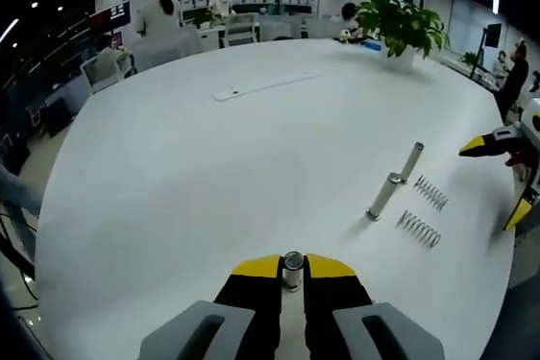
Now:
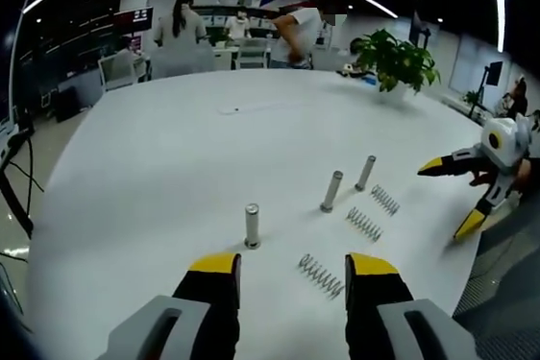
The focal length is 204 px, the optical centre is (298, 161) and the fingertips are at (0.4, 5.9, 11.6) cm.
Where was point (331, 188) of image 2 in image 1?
[382, 193]
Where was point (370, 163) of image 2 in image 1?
[417, 152]
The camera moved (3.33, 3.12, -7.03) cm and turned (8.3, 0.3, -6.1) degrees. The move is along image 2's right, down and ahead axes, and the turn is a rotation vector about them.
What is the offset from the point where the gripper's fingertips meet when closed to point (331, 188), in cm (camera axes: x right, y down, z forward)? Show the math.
Match in image 1: (382, 193)
Lens distortion: too large to triangulate
Estimated depth ≈ 23.8 cm
Right of the camera = (x - centre x) · depth / focal length = (331 - 298) · 23.8 / 204 = 3.9 cm
Down from the camera = (y - centre y) · depth / focal length = (188 - 161) · 23.8 / 204 = 3.1 cm
From the fingertips = (right, down, depth) - fingertips = (3.9, 3.1, 23.8) - (0.4, 5.9, 11.6) = (3.5, -2.8, 12.2) cm
If I closed now, would that point be between the fingertips? no
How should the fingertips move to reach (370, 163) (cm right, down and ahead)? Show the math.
Match in image 1: (417, 152)
Lens distortion: too large to triangulate
Estimated depth ≈ 27.4 cm
Right of the camera ≈ 10.2 cm
Down from the camera ≈ 0.3 cm
From the fingertips = (right, down, depth) - fingertips = (10.2, 0.3, 27.4) - (0.4, 5.9, 11.6) = (9.8, -5.6, 15.8) cm
If I closed now, would that point be between the fingertips? no
